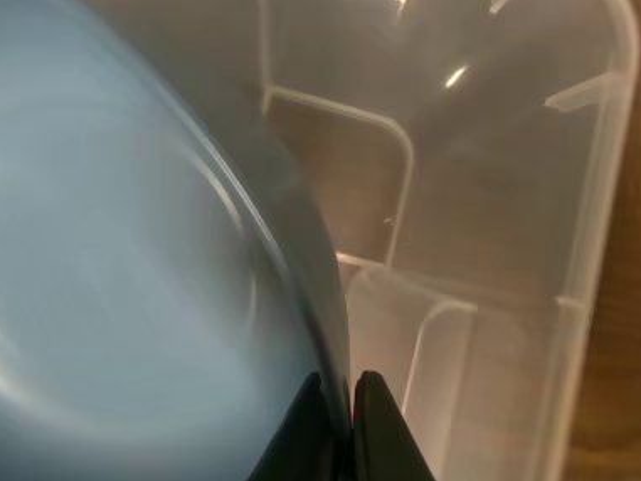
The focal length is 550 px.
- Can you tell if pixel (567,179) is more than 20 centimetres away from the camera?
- yes
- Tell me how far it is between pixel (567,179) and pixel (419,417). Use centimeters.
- 14.1 centimetres
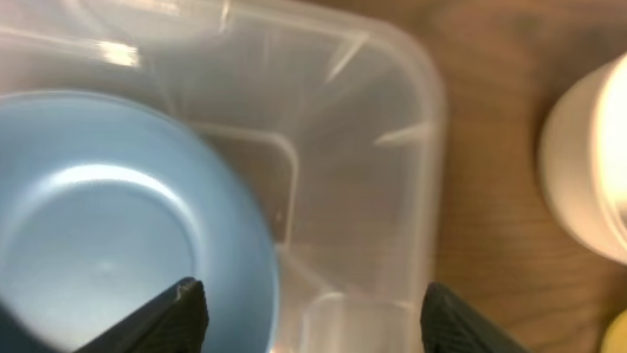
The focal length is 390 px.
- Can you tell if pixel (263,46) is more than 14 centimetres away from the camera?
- yes
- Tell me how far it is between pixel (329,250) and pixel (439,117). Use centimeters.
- 12.7 centimetres
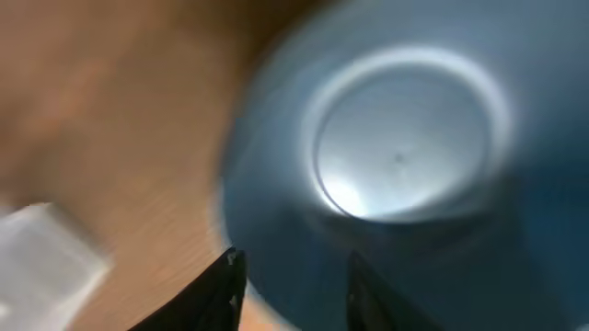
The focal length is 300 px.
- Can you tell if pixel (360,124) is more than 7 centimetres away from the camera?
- yes
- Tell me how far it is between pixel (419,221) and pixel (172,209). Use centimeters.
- 15.4 centimetres
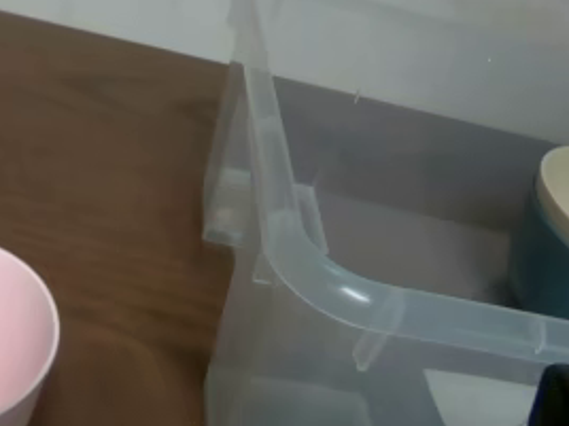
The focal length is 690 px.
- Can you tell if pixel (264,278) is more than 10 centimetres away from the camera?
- yes
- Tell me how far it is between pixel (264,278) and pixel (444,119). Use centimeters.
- 29.0 centimetres
